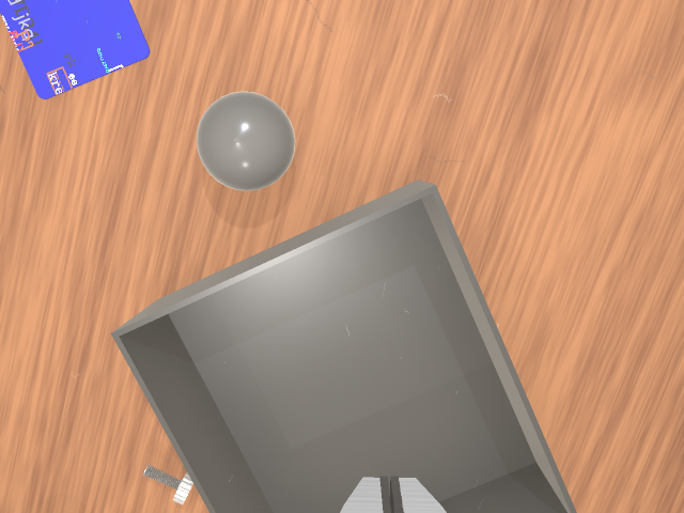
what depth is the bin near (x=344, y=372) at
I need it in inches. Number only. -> 10.2
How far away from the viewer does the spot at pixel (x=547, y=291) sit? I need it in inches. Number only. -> 10.0
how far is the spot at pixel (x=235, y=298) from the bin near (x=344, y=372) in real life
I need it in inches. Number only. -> 2.4
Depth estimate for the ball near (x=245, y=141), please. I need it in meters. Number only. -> 0.206
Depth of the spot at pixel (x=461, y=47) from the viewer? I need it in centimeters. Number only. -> 23.7
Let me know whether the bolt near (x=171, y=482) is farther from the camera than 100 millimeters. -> yes
